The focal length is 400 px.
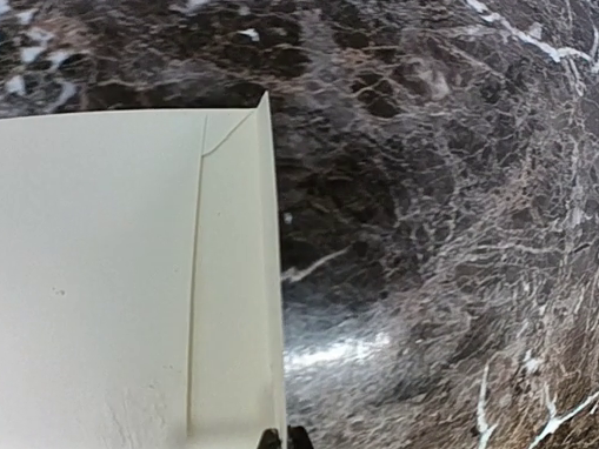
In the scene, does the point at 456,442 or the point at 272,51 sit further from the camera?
the point at 456,442

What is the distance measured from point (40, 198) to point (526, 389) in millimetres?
234

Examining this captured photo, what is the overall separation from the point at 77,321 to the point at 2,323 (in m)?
0.025

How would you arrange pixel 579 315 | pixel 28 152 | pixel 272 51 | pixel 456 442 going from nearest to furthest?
1. pixel 28 152
2. pixel 272 51
3. pixel 456 442
4. pixel 579 315

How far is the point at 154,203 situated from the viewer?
0.365 feet

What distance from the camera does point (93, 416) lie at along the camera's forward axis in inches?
4.24

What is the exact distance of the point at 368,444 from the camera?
0.497 ft

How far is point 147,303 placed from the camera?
11.1cm

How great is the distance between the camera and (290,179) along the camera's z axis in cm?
12.8

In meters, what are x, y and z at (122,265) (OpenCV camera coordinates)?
(-0.051, 0.012, 0.109)

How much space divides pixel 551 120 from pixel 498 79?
0.040 meters

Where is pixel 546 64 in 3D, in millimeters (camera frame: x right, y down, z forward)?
(121, -78, 161)

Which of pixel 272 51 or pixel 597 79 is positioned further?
pixel 597 79

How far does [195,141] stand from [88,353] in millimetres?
72

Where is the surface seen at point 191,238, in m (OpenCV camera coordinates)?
(-0.032, 0.004, 0.115)

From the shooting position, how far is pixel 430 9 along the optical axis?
0.452 ft

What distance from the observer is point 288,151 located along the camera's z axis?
12.6 cm

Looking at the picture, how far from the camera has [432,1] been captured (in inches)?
5.43

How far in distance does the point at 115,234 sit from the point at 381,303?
0.309 feet

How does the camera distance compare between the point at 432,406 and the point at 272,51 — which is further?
the point at 432,406

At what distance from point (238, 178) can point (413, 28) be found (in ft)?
0.287

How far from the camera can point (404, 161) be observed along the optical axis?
5.53 inches

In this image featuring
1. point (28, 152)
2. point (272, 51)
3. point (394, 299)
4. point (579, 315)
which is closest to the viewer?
point (28, 152)
